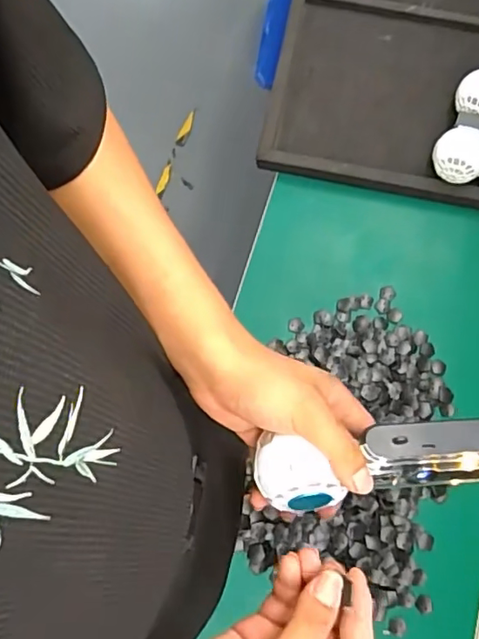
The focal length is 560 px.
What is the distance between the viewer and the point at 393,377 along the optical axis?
0.635m

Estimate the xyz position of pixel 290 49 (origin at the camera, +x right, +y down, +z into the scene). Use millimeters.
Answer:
(69, -360, 750)

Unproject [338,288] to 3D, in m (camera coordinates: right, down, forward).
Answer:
(0.121, -0.038, 0.678)

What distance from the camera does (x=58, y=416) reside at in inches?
8.58

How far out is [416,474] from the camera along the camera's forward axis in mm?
357

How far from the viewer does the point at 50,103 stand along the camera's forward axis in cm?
29.1

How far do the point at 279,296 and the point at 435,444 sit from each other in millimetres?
348

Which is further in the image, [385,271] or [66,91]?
[385,271]

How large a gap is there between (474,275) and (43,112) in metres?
0.566

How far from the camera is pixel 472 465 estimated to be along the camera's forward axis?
1.143 ft

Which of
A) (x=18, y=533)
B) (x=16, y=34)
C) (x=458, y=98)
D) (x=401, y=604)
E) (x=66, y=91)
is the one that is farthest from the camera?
(x=458, y=98)

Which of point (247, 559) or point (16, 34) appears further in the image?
point (247, 559)

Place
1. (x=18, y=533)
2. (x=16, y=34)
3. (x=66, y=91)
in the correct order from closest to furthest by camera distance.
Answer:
(x=18, y=533) < (x=16, y=34) < (x=66, y=91)

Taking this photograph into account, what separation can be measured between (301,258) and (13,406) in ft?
1.723

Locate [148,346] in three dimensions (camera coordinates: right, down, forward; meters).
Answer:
(-0.053, 0.016, 0.332)

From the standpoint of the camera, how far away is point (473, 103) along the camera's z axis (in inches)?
26.80

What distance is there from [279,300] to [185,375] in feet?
1.068

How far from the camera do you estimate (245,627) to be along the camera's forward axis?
0.327 metres

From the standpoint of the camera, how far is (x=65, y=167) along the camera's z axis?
32.3 cm

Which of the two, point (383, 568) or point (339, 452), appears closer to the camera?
point (339, 452)

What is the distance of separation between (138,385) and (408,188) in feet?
1.678

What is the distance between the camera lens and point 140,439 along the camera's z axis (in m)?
0.286

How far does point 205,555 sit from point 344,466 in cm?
13.0
